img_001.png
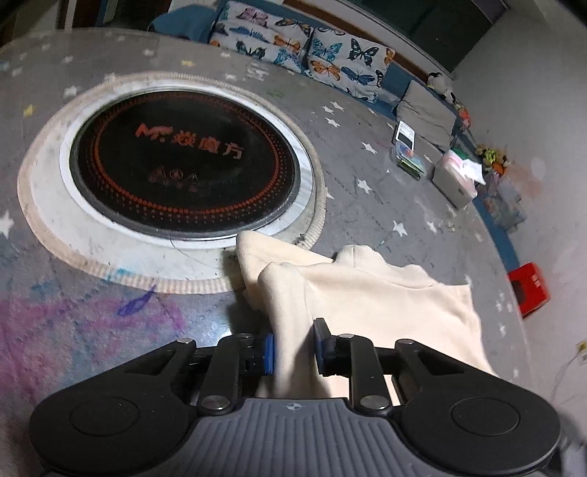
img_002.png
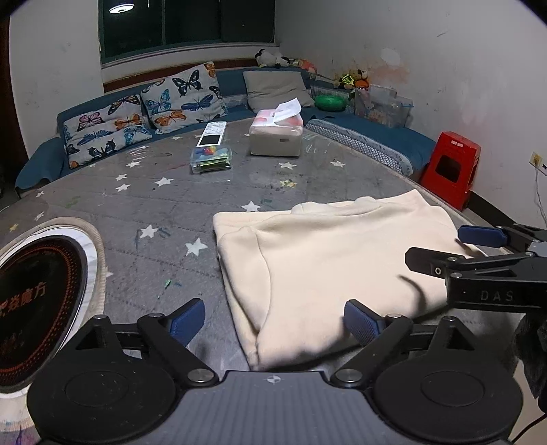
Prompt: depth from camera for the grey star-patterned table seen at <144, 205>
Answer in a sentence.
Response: Its depth is about 30.0 cm.

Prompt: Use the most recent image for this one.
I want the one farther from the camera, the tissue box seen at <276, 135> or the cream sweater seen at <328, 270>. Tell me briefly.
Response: Farther: the tissue box

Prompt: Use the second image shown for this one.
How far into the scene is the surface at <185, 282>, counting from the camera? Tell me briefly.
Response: Estimated at 21.1 cm.

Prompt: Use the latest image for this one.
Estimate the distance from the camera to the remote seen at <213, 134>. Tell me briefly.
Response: Roughly 46.5 cm from the viewpoint.

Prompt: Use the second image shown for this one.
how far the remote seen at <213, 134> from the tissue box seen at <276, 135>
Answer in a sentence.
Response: It comes to 15.6 cm.

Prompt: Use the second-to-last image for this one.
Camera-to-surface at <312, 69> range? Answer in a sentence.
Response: It's 146.4 cm away.

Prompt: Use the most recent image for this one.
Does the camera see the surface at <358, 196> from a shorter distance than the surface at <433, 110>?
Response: Yes.

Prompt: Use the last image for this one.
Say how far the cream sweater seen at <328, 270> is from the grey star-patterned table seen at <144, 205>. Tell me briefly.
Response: Just about 24.8 cm.

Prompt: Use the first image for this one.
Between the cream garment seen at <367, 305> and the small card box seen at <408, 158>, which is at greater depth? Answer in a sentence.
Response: That would be the small card box.

